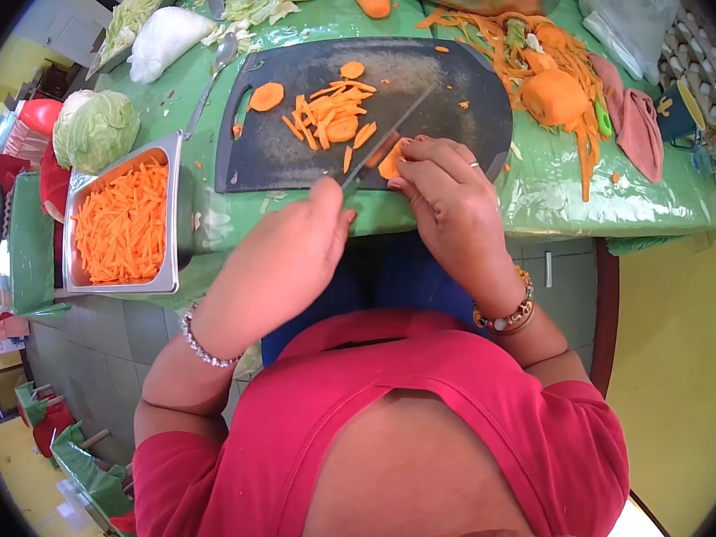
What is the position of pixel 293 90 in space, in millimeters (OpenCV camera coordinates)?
(-72, -195, 252)

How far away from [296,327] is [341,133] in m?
0.257

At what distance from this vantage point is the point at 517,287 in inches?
9.04

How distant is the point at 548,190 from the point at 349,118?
0.219m

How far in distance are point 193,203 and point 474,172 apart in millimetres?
296

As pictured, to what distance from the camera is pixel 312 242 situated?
17.9 centimetres

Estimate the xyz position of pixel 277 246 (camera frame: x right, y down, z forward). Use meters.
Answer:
(-0.051, -0.014, 0.168)

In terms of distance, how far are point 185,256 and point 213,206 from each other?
6.6 centimetres

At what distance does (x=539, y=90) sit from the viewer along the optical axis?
185 mm

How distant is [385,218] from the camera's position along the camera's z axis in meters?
0.255

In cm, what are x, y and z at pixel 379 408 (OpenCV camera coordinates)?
(1.5, 9.8, 17.6)

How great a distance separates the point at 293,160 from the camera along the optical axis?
0.835 feet

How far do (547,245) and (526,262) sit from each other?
111 millimetres

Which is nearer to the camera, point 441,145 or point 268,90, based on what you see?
point 441,145

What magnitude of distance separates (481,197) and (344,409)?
171 millimetres

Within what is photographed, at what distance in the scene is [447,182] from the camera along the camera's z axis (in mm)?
182

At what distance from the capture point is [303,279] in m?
0.178

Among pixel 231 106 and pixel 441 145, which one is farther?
pixel 231 106

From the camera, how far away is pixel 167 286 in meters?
0.220

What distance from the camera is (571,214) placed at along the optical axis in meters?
0.228
